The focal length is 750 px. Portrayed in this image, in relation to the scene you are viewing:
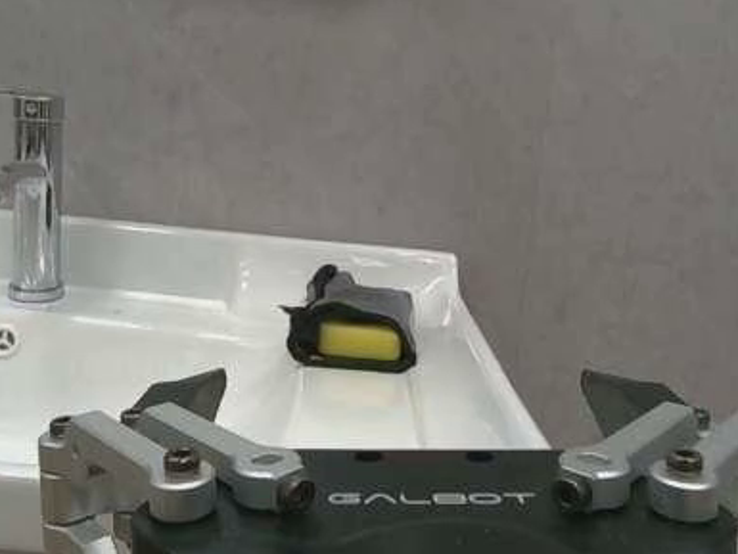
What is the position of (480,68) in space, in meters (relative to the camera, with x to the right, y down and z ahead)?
(0.112, -0.213, 0.745)

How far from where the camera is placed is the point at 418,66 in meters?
0.744

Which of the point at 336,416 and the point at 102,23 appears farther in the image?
the point at 102,23

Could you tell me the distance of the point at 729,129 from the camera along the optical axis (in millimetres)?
762

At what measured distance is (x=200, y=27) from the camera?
0.731 m

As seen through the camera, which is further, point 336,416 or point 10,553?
point 336,416

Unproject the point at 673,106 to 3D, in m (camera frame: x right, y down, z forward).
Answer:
(0.313, -0.176, 0.756)

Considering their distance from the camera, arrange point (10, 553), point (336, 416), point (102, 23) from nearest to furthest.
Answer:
point (10, 553) → point (336, 416) → point (102, 23)

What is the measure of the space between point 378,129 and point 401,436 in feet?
1.218

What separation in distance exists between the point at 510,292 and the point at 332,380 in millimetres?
289

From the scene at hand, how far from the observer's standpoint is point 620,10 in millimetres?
736

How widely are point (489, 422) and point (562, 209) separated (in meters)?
0.400

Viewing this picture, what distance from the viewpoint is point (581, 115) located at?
2.484 feet

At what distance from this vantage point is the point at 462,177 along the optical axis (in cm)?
76.8

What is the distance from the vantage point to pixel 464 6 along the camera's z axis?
733 mm

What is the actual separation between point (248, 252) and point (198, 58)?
20.2 cm

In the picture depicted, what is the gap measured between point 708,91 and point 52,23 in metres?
0.670

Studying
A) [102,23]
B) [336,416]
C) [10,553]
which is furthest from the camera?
[102,23]

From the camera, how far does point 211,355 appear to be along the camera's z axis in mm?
660

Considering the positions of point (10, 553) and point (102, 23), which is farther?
point (102, 23)

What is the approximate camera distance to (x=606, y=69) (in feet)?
2.454

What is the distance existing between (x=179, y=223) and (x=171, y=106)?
4.72 inches

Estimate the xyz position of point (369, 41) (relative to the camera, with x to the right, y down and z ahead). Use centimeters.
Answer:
(-0.1, -23.9, 73.8)
